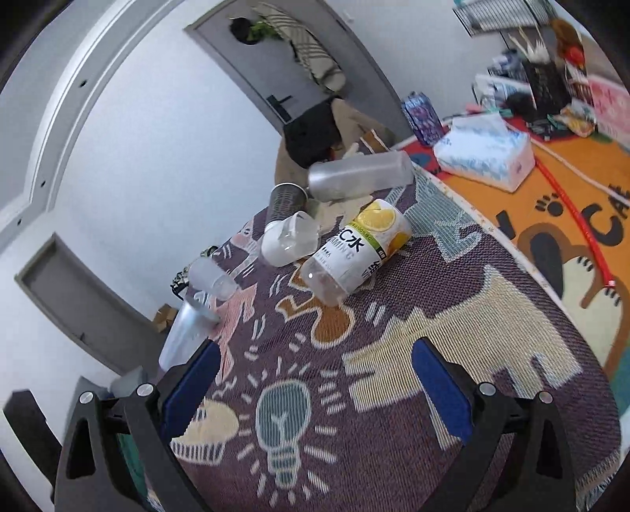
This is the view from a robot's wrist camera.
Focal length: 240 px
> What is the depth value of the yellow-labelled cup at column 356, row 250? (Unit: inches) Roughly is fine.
10
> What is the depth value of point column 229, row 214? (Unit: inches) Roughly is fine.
75
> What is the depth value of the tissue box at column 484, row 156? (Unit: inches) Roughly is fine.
9
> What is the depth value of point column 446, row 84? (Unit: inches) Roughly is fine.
31
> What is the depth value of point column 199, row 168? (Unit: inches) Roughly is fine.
64
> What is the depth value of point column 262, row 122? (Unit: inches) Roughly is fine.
59
